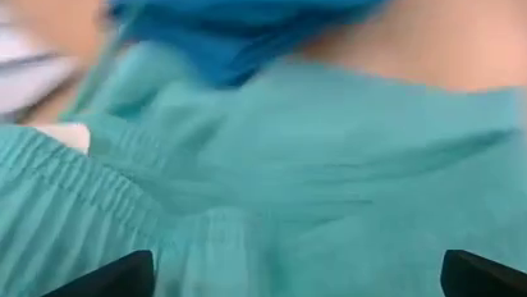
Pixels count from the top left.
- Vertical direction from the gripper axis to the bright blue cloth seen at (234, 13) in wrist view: up
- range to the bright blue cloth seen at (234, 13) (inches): 7
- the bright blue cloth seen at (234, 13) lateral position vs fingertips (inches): left 1
